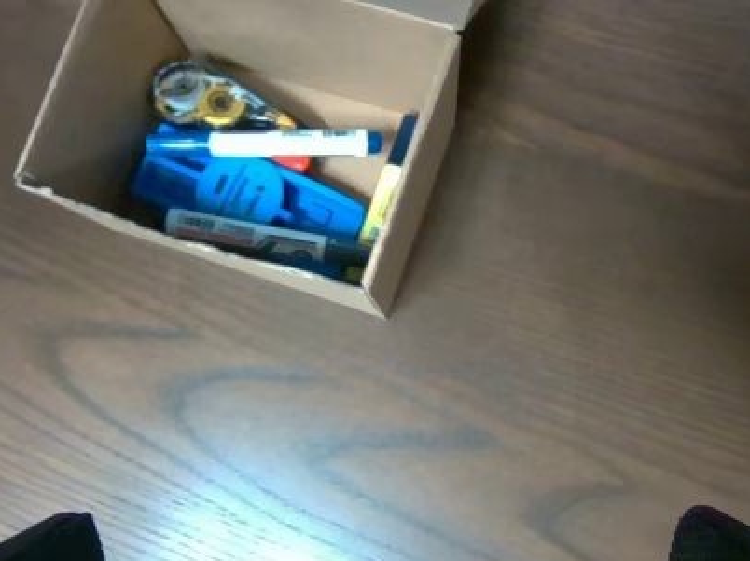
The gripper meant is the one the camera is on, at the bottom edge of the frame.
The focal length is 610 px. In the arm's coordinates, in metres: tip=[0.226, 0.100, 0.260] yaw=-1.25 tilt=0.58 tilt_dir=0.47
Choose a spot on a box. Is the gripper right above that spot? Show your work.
Box: pixel (349, 62)
Going straight down, the gripper lands at: (424, 455)
Offset right in the picture ≈ -0.040 m
Offset up in the picture ≈ 0.227 m
Picture right, in the arm's axes = (cos(yaw), sin(yaw)) = (cos(-1.25), sin(-1.25)) = (0.315, -0.949)
Picture up, in the arm's axes = (-sin(yaw), cos(yaw)) = (0.949, 0.315)
Move = offset right × picture right + offset up × picture up = -0.040 × (0.315, -0.949) + 0.227 × (0.949, 0.315) = (0.203, 0.109) m
Goal = tip + move = (0.226, 0.100) + (0.203, 0.109) = (0.429, 0.209) m
Distance to move = √(0.203² + 0.109²) = 0.230 m
Lined up (within 0.02 m)? 0.230 ≥ 0.02, so no
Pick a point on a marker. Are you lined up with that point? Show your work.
Marker: pixel (211, 142)
Going straight down, the gripper lands at: (424, 455)
Offset right in the picture ≈ -0.124 m
Offset up in the picture ≈ 0.183 m
Picture right, in the arm's axes = (cos(yaw), sin(yaw)) = (cos(-1.25), sin(-1.25)) = (0.315, -0.949)
Picture up, in the arm's axes = (-sin(yaw), cos(yaw)) = (0.949, 0.315)
Move = offset right × picture right + offset up × picture up = -0.124 × (0.315, -0.949) + 0.183 × (0.949, 0.315) = (0.135, 0.175) m
Goal = tip + move = (0.226, 0.100) + (0.135, 0.175) = (0.361, 0.275) m
Distance to move = √(0.135² + 0.175²) = 0.221 m
Lined up (within 0.02 m)? 0.221 ≥ 0.02, so no
